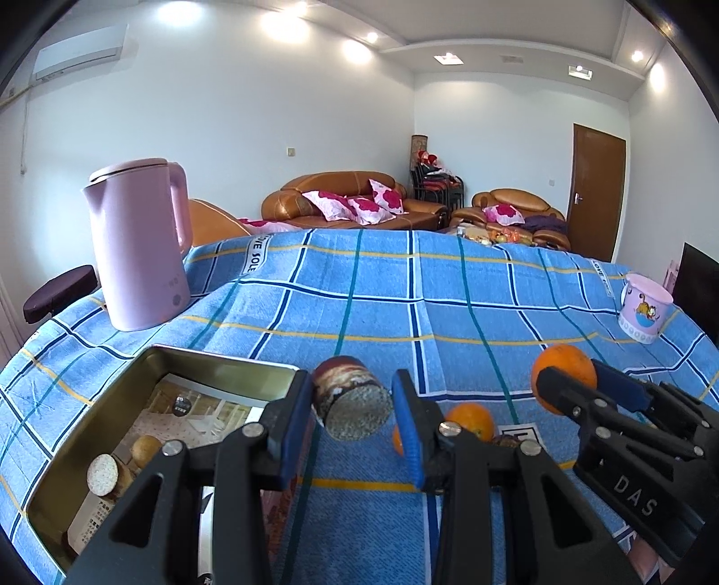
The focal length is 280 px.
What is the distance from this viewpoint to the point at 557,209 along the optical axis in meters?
2.908

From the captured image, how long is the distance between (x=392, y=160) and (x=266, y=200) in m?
2.192

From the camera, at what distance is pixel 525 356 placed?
9.64 inches

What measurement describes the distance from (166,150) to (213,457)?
2324 millimetres

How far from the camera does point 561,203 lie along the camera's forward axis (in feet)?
9.329

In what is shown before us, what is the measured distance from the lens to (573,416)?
8.9 centimetres

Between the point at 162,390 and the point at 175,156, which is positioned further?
the point at 175,156

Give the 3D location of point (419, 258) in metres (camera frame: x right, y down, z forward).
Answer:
(0.097, -0.069, 0.375)

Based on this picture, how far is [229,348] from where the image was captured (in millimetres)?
256

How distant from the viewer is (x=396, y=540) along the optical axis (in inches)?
4.27

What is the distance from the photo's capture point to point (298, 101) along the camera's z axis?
216.7cm

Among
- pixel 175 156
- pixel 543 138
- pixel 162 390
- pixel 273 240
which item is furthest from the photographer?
pixel 543 138

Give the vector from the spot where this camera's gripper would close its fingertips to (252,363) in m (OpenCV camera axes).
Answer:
(-0.067, 0.003, 0.046)

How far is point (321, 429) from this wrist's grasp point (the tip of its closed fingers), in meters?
0.076

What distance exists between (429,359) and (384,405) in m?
0.140

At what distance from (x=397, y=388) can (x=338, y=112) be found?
3.377 meters

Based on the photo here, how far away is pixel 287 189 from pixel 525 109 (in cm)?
358.9

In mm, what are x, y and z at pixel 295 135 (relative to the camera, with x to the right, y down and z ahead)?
(-564, -1724, 2326)

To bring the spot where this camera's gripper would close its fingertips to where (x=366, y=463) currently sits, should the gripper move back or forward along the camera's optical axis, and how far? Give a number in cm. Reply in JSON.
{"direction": "forward", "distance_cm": 2.6}

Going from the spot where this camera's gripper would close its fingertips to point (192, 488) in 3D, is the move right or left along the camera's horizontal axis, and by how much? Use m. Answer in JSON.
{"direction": "left", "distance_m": 0.046}

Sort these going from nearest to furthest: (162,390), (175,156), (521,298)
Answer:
(162,390) → (521,298) → (175,156)

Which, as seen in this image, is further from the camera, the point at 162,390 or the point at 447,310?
the point at 447,310

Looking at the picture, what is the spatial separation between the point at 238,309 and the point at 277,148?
2518mm

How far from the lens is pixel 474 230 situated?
6.767 ft

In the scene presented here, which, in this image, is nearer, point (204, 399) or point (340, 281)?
point (204, 399)

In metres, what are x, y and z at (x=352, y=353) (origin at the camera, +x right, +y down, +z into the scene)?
(0.001, 0.043, 0.257)

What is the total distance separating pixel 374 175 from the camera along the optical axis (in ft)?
10.088
